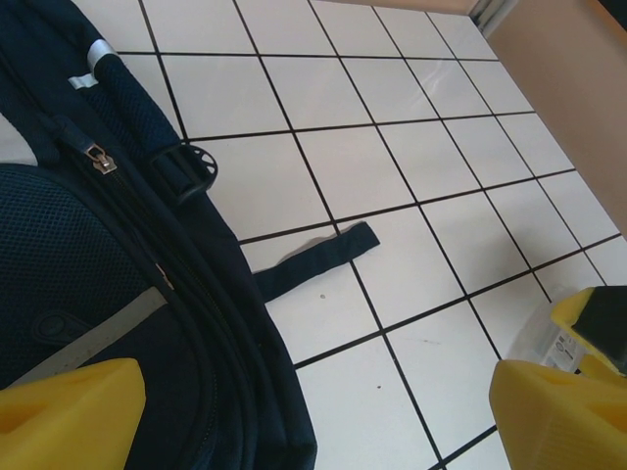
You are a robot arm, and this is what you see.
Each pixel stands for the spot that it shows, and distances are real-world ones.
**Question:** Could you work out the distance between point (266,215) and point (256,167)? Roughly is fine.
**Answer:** roughly 0.05 metres

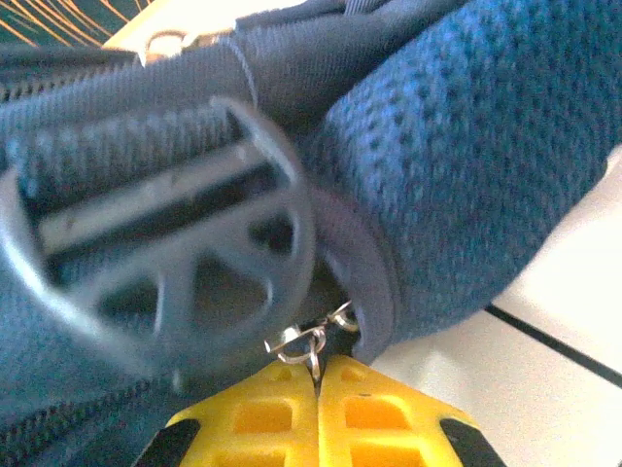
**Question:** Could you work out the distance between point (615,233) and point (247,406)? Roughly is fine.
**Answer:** roughly 0.15 metres

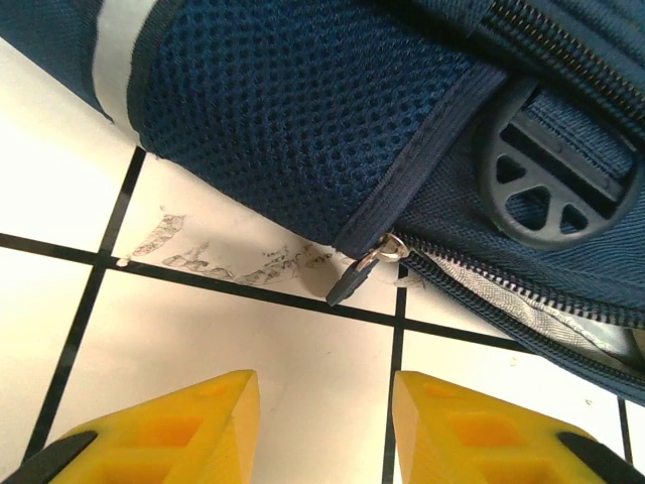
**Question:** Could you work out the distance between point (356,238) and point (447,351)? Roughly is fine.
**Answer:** roughly 0.07 metres

